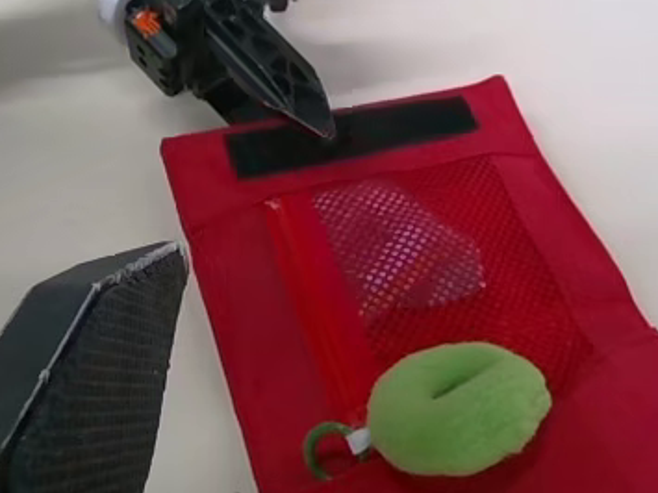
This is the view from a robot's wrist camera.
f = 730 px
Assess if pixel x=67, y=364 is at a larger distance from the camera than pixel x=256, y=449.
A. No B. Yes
A
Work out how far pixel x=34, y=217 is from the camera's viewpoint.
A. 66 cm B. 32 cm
B
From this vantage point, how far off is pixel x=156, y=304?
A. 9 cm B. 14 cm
A
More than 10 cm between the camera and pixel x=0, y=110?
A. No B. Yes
B
